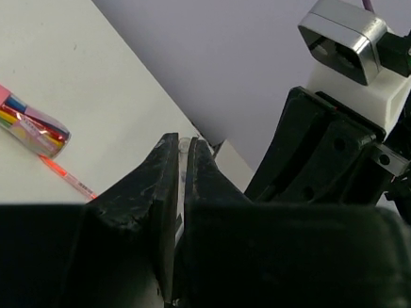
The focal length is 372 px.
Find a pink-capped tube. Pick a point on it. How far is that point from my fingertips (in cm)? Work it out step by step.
Where the fingertips would meet: pixel (183, 145), depth ≈ 14.9 cm
Pink-capped tube: pixel (15, 118), depth ≈ 46.0 cm
Forward = object depth - fingertip depth = 46.0 - 14.9 = 31.1 cm
Right of the fingertips ≈ -22.3 cm
Down from the fingertips ≈ 0.1 cm
Straight-line distance = sqrt(forward^2 + right^2 + down^2) = sqrt(31.1^2 + (-22.3)^2 + 0.1^2) = 38.3 cm
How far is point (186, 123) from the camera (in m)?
0.775
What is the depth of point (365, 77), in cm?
20.1
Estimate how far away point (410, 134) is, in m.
0.257
